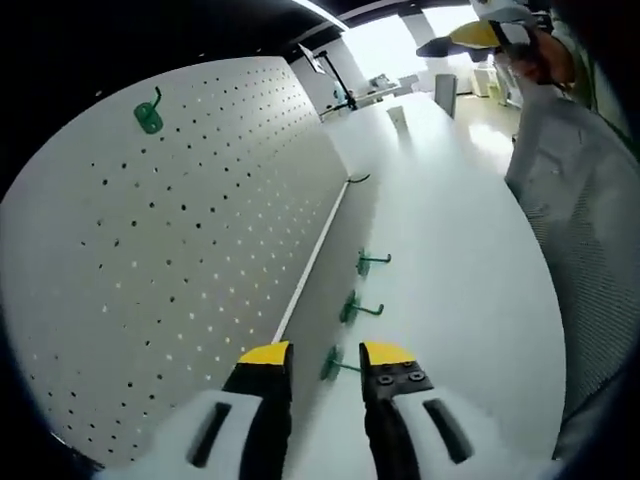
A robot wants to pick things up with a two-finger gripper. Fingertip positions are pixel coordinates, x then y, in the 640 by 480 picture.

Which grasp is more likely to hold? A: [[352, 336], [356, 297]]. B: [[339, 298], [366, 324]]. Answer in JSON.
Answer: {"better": "B", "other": "finger_hits_object"}

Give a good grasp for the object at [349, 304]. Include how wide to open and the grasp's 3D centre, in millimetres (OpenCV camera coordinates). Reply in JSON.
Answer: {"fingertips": [[345, 298], [362, 321]], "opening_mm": 44, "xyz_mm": [36, 78, 248]}

